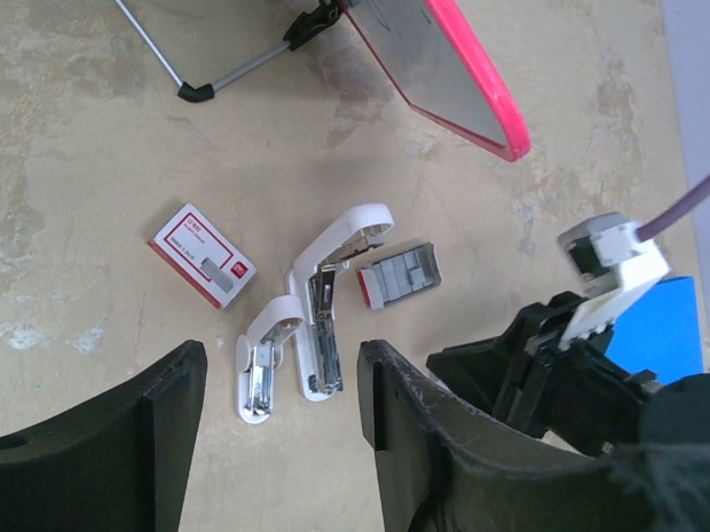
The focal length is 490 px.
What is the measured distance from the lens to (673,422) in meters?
0.217

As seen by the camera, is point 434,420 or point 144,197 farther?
point 144,197

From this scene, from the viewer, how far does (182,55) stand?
0.345 meters

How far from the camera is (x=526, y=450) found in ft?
0.239

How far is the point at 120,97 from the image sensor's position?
0.321 m

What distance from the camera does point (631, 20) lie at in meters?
0.671

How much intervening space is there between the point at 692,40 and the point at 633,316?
1.272 feet

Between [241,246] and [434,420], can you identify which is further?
[241,246]

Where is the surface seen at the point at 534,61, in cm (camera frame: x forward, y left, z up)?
(55.9, -19.6, 22.6)

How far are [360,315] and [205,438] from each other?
15.6 centimetres

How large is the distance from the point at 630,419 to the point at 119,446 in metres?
0.272

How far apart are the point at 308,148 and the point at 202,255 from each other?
13.0cm

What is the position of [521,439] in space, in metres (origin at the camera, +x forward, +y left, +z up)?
(0.080, -0.026, -0.028)

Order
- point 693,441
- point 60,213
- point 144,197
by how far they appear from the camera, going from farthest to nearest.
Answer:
point 144,197
point 60,213
point 693,441

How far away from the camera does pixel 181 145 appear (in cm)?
34.2

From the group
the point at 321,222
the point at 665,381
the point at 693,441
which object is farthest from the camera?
the point at 665,381

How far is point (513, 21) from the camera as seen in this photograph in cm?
54.5

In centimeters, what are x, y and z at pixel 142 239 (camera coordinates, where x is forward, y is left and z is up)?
(32.4, 14.5, 1.8)

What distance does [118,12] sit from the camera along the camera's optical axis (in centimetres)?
32.3

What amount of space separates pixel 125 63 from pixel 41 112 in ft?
0.214

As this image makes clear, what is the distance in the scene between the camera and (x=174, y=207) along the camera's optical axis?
337 mm

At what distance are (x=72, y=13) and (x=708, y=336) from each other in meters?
0.851

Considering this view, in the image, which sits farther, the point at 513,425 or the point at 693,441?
the point at 513,425
